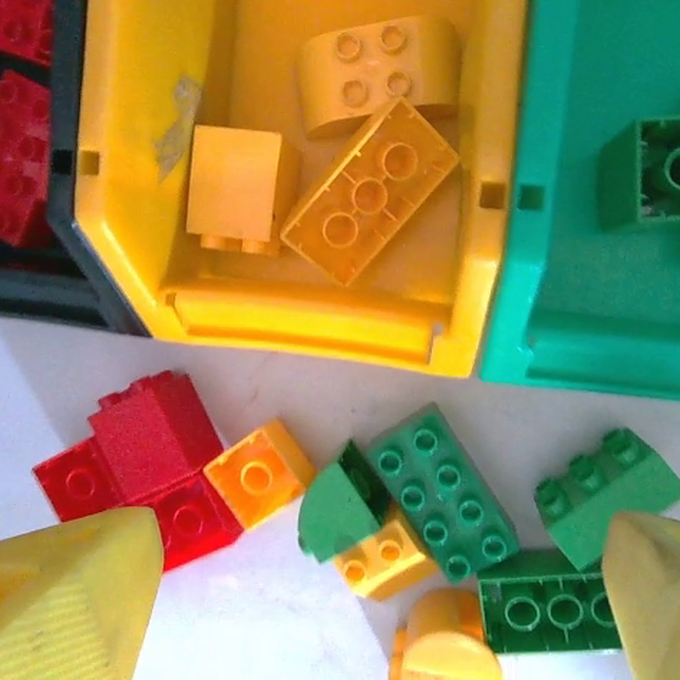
Annotating this image, I draw a line starting at the gripper and ending at the yellow brick at 243,188. Does it head right or left?
Answer: Left
Would the studded green brick at 542,607 be left of centre in a horizontally flipped copy of this image?
Answer: Yes
Is it accurate to tell a viewer of this photo that the studded green brick at 542,607 sits on the left side of the yellow brick at 243,188?
Answer: No
Does the left side of the frame lie nearer to the yellow bin at 172,56 than the right side does?
Answer: Yes
Which side edge, left or right, would the yellow bin at 172,56 leave the frame through if it took the shortest horizontal path out?
Answer: Left
